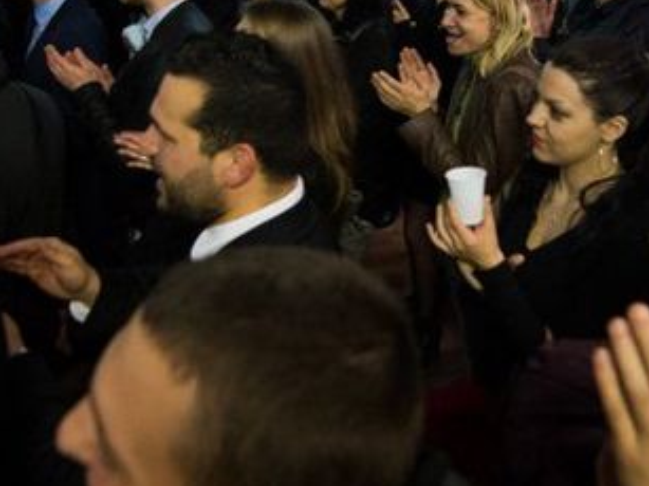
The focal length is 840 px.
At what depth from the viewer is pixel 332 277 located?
89 cm

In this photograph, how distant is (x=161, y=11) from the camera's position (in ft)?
11.3

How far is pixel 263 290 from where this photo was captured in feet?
2.86

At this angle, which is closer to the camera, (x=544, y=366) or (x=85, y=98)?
(x=544, y=366)

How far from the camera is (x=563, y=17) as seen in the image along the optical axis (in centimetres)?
485

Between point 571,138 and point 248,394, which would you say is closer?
point 248,394

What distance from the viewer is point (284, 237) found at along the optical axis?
1.92m

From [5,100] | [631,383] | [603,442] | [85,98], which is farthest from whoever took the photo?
[85,98]

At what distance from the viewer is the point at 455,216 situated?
1951 millimetres

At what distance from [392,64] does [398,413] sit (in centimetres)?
295

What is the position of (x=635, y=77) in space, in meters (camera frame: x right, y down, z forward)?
(0.83, -0.44, 2.20)

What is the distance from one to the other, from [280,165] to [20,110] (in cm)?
89

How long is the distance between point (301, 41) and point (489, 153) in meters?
0.73

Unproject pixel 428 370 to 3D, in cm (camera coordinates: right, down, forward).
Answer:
(43, 52, 347)

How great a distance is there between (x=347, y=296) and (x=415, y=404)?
5.1 inches

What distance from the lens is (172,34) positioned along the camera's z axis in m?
3.29

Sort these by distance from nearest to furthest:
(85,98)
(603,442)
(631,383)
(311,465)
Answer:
(311,465) < (631,383) < (603,442) < (85,98)

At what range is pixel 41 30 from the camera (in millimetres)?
3585

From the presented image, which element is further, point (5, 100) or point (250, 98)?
point (5, 100)

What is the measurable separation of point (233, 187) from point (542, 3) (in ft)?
9.01

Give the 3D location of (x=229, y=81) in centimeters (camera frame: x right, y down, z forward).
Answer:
(-22, -38, 195)

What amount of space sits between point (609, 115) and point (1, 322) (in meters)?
1.55

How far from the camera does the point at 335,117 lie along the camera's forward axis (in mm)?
2771
